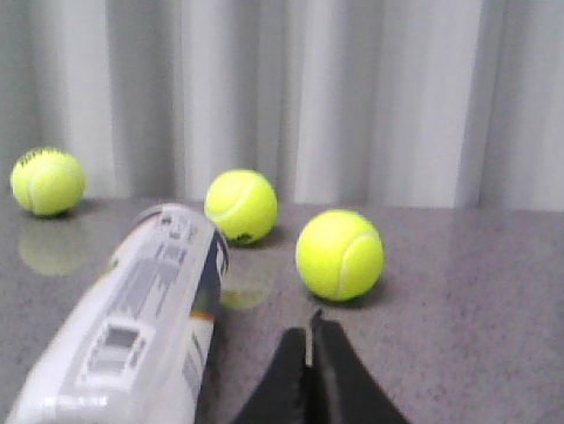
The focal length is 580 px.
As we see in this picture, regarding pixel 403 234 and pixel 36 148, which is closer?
pixel 403 234

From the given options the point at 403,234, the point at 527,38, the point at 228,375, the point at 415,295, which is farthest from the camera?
the point at 527,38

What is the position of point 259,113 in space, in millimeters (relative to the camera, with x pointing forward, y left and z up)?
(680, 26, 116)

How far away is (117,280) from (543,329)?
0.975 ft

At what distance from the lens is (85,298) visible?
0.968 feet

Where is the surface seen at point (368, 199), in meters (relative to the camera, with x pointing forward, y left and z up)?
(0.701, -0.106, 0.016)

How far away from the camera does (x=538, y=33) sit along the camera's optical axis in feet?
2.067

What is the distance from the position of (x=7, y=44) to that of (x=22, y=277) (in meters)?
0.308

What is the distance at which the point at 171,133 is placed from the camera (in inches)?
27.27

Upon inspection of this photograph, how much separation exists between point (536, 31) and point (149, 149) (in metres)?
0.456

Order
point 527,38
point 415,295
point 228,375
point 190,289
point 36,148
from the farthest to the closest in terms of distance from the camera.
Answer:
point 36,148, point 527,38, point 415,295, point 228,375, point 190,289

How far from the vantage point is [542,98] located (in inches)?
25.58

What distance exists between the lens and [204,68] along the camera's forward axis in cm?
64.2

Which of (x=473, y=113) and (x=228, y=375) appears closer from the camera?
(x=228, y=375)

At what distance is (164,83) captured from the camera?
673 millimetres

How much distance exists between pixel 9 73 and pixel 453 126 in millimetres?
497

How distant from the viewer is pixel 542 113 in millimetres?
655

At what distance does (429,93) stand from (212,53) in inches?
9.63

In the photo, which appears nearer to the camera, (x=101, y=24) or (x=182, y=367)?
(x=182, y=367)

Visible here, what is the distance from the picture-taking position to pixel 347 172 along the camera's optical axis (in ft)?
2.221

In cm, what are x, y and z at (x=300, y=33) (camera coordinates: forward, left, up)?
(63.6, -2.1, 19.6)

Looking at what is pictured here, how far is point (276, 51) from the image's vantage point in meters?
0.656

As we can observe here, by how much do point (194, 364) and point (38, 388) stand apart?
0.230ft
